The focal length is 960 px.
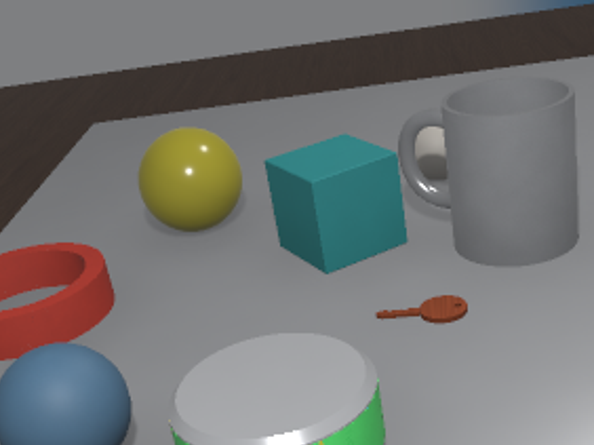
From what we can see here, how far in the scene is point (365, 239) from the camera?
0.547m

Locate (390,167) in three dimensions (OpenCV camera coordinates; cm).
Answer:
(5.3, -3.1, 54.2)

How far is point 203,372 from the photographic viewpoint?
393 mm

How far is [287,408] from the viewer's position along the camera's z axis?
358 millimetres

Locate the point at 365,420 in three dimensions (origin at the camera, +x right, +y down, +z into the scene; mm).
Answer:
(26, 75, 358)

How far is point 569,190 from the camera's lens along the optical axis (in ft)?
1.666

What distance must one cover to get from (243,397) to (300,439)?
3.7cm

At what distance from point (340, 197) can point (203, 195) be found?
0.341 ft

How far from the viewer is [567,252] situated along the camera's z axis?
1.699 ft

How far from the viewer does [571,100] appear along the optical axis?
19.46 inches

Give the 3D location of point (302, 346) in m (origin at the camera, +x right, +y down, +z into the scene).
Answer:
(0.002, 0.052, 0.399)

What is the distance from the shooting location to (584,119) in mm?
714

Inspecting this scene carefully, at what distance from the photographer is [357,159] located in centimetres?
54.1

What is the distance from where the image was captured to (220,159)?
1.977ft
